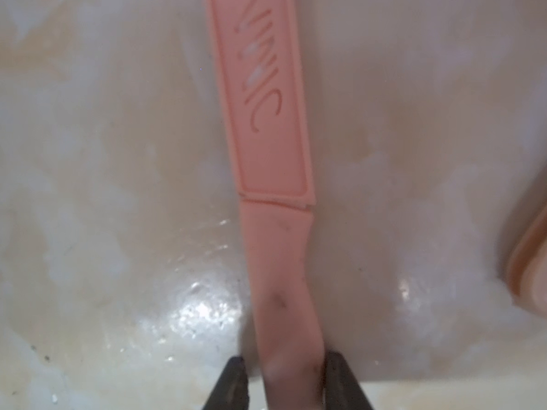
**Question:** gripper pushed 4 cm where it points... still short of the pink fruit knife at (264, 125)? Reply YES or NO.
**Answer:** NO.

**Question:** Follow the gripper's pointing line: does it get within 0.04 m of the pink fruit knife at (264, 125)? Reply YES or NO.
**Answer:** NO.

